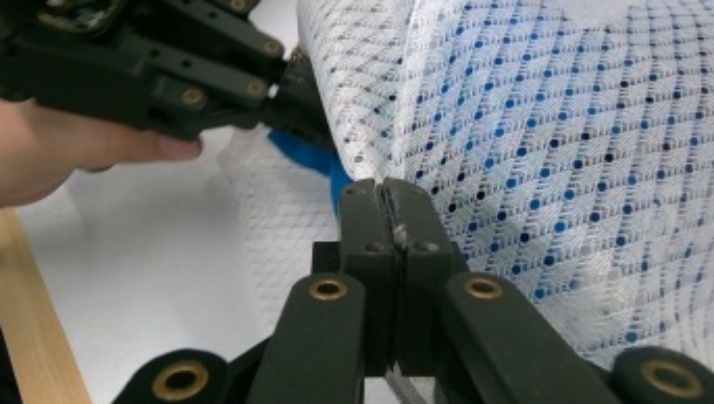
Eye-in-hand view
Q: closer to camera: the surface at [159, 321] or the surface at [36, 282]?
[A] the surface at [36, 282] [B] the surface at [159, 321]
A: [B] the surface at [159, 321]
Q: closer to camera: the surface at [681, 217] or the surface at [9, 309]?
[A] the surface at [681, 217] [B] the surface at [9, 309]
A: [A] the surface at [681, 217]
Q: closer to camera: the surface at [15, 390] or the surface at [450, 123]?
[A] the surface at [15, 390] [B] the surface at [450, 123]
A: [B] the surface at [450, 123]
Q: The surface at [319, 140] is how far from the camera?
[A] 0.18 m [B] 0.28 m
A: [A] 0.18 m
